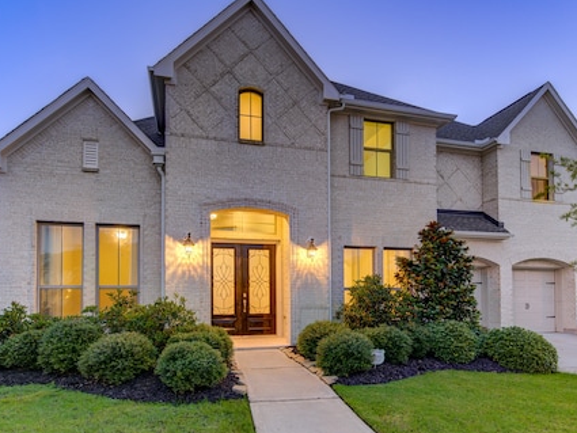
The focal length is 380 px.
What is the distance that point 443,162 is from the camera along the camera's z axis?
13.4m

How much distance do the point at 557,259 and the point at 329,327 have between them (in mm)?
10143

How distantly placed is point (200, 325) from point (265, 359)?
1744 mm

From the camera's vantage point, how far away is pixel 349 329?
8.73 meters

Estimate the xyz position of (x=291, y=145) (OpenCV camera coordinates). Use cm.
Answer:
(6, -191, 1028)

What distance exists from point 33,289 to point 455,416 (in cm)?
905

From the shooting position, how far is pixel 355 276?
11.0m

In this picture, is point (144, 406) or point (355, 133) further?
point (355, 133)

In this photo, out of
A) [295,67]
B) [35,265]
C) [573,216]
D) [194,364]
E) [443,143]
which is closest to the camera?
[573,216]

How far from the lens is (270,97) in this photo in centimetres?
1028

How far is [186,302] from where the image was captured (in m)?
9.11

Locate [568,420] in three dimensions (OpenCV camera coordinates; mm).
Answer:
(3889, 2837, 5312)

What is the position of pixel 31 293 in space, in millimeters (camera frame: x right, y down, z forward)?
(-5983, 1800, 8740)

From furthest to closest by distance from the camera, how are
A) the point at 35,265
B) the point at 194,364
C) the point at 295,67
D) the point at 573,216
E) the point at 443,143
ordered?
the point at 443,143
the point at 295,67
the point at 35,265
the point at 194,364
the point at 573,216

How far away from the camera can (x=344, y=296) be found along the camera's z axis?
10.6m

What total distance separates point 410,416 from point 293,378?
2.50m

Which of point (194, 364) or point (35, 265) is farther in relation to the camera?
point (35, 265)

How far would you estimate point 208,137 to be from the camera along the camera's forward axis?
965cm

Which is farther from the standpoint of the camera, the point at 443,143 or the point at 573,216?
the point at 443,143

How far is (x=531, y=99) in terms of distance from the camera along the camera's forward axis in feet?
44.7

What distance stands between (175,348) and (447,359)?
226 inches

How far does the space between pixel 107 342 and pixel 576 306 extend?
15.3 m

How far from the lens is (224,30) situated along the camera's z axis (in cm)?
1001
